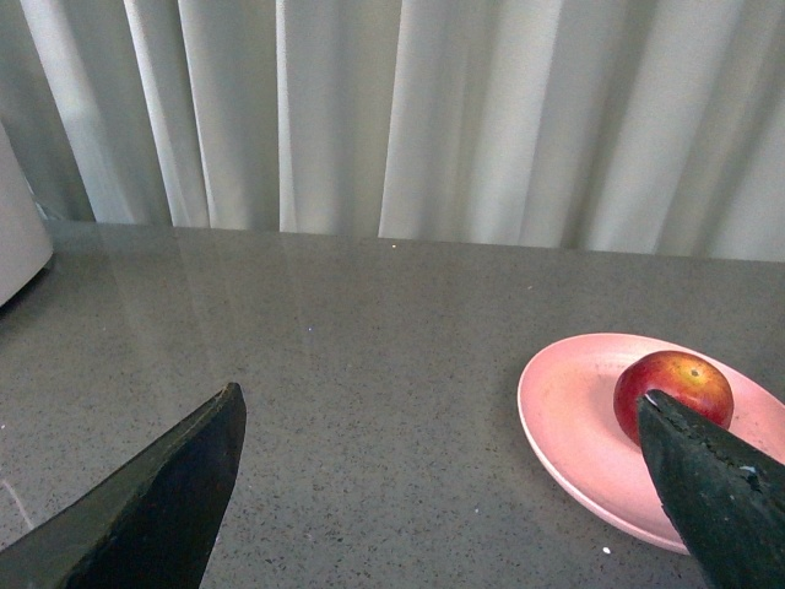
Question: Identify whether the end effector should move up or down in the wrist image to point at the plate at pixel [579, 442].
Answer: down

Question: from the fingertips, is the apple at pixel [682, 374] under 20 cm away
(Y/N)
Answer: N

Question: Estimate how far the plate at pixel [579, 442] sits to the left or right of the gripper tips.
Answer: 14.5 cm to the right

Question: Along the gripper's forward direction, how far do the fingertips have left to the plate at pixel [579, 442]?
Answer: 21.0 cm

